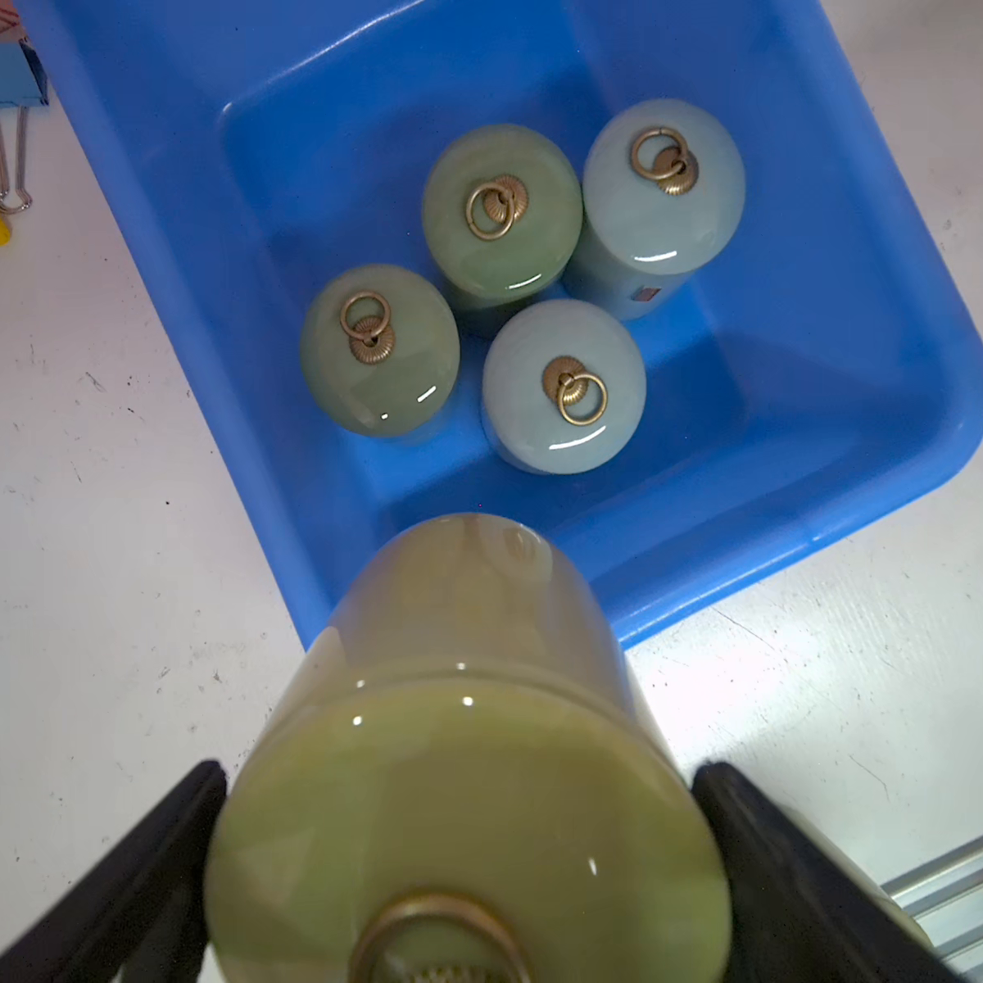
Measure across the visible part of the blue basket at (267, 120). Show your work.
Actual size: about 30.5 cm
Opposite edges: (190, 382), (855, 83)
Size in the image = sqrt((855 - 190)^2 + (382 - 83)^2) = 729 px
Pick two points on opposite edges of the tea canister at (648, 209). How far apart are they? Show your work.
Actual size: about 7.5 cm
Opposite edges: (583, 189), (733, 235)
Size in the image = sqrt((733 - 583)^2 + (235 - 189)^2) = 157 px
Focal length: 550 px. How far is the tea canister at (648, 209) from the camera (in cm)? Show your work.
Distance from the camera = focal length * actual size / size in the image = 550 * 7.5 / 157 = 26.3 cm
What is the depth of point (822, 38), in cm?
23.2
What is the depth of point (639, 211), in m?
0.261
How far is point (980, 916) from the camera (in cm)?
34.7
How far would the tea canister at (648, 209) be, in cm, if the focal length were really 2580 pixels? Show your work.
Distance from the camera = focal length * actual size / size in the image = 2580 * 7.5 / 157 = 123.2 cm
